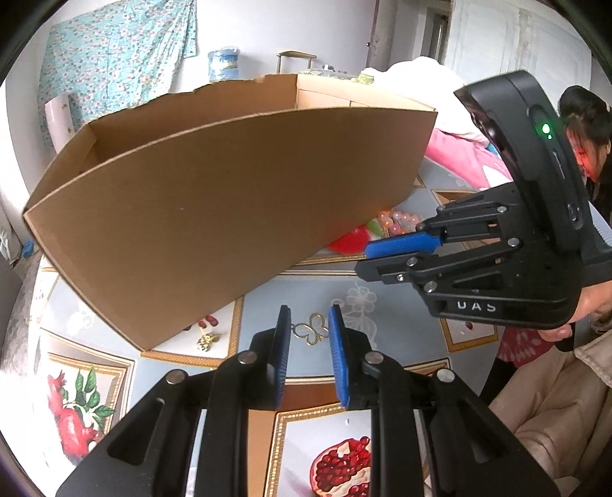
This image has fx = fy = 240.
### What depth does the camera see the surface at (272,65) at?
It's about 155.2 cm away.

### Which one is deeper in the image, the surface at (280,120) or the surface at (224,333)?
The surface at (224,333) is further away.

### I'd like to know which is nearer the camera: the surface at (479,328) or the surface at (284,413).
Pretty sure it's the surface at (284,413).

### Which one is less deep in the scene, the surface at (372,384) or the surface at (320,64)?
The surface at (372,384) is closer to the camera.

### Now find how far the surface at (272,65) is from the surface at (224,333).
Looks like 226.7 cm.

